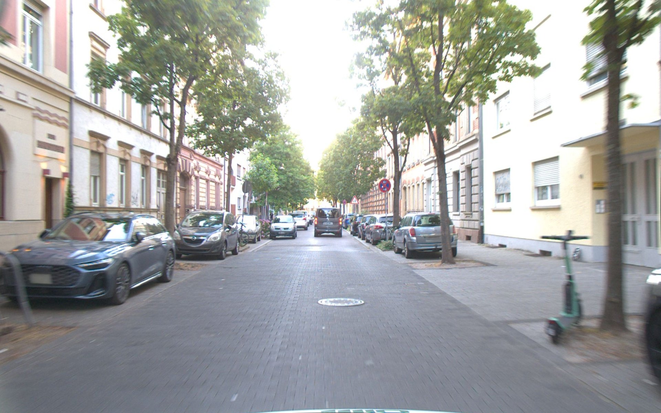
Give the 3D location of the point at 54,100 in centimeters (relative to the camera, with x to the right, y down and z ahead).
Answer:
(-834, -289, 1645)

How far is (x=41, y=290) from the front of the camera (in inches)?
340

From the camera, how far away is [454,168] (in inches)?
1153

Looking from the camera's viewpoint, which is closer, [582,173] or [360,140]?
[582,173]

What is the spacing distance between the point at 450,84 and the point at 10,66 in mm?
11576

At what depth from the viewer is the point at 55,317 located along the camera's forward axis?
7.95 m

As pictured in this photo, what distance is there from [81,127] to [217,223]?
5.39 meters

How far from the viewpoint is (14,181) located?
14.4 m

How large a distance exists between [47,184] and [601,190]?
622 inches

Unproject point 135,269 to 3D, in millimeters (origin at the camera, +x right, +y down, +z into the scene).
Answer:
(-3591, 1144, 9956)

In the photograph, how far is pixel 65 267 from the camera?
341 inches

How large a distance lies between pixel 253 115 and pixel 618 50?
18489 mm

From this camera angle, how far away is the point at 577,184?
50.2ft

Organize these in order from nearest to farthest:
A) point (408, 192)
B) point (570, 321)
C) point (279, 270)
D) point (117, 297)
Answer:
point (570, 321), point (117, 297), point (279, 270), point (408, 192)

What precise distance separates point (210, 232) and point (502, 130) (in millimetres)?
11998

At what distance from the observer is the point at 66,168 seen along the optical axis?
677 inches

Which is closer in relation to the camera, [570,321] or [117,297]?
[570,321]

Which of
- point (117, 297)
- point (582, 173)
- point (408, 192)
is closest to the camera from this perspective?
point (117, 297)

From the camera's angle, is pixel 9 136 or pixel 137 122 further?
pixel 137 122

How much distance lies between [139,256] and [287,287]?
9.19 feet

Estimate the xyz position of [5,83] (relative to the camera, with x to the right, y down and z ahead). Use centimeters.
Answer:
(-823, -285, 1385)

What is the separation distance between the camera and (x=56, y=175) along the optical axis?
16.6m

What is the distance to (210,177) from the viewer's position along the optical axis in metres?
39.6
